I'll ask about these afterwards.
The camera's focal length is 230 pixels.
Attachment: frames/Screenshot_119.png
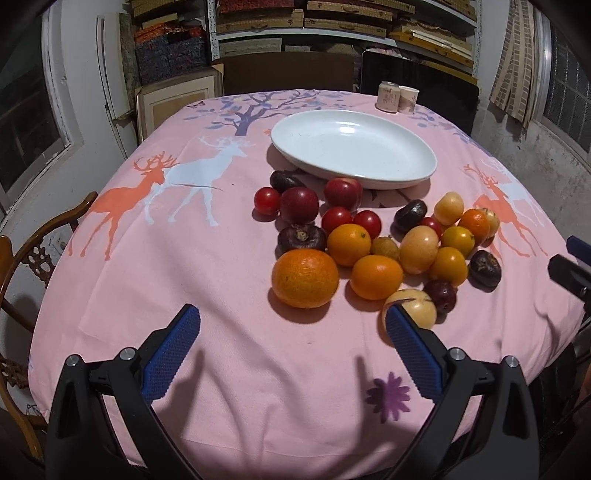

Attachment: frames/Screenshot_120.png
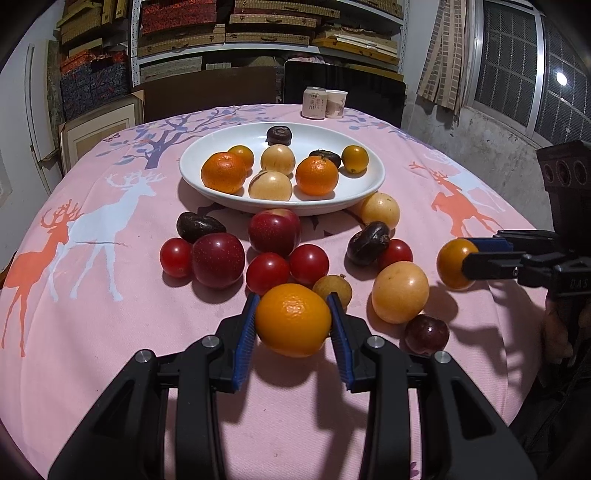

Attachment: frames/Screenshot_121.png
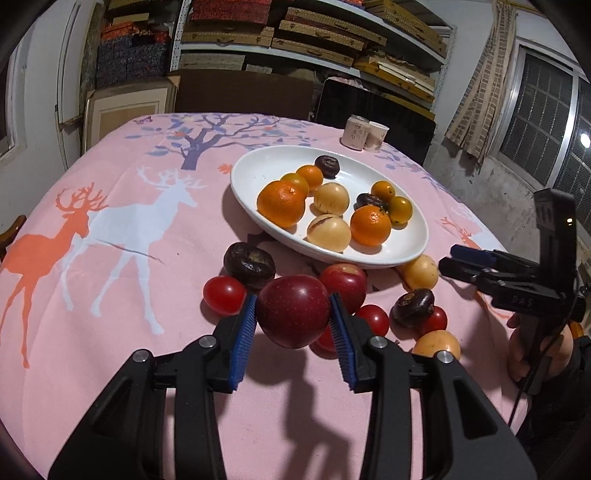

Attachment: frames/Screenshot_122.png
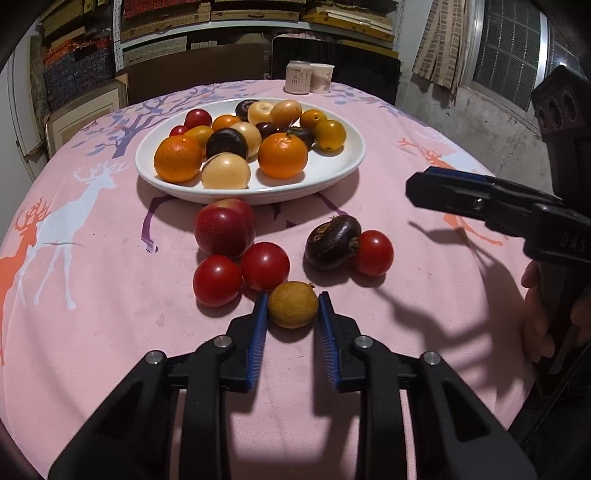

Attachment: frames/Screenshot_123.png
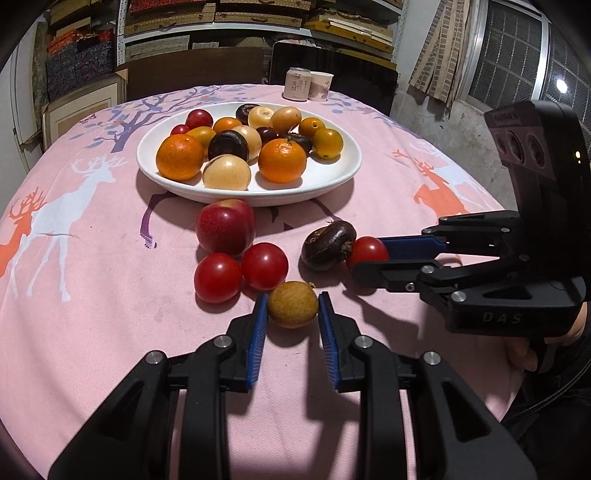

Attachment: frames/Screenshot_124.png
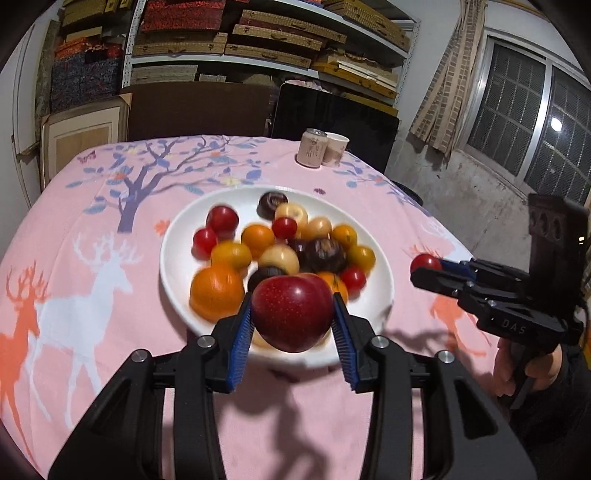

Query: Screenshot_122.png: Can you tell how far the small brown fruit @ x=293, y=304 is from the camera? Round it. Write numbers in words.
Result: eleven centimetres
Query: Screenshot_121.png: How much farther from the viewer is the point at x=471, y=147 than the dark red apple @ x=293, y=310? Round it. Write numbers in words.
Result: ninety-seven centimetres
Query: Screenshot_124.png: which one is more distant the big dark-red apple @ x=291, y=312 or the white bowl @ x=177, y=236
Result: the white bowl
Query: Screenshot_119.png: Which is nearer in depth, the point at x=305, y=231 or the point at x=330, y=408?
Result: the point at x=330, y=408
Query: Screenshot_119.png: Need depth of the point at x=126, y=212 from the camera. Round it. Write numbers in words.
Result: twenty-four centimetres
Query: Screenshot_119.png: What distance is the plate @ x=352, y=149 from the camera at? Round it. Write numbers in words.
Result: thirty-three centimetres
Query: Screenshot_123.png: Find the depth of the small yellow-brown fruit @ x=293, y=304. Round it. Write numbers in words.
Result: eleven centimetres
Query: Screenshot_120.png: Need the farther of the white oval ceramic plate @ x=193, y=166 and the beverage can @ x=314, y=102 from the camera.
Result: the beverage can
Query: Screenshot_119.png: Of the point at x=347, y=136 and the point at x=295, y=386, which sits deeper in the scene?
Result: the point at x=347, y=136
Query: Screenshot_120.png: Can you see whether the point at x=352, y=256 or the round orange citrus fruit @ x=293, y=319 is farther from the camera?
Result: the point at x=352, y=256
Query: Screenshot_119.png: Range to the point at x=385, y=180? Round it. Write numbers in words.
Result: twenty-two centimetres
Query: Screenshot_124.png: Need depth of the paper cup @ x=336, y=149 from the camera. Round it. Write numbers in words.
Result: fifty-five centimetres
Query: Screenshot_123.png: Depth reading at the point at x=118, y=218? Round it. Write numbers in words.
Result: sixteen centimetres
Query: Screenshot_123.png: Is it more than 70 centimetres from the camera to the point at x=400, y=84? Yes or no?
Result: yes
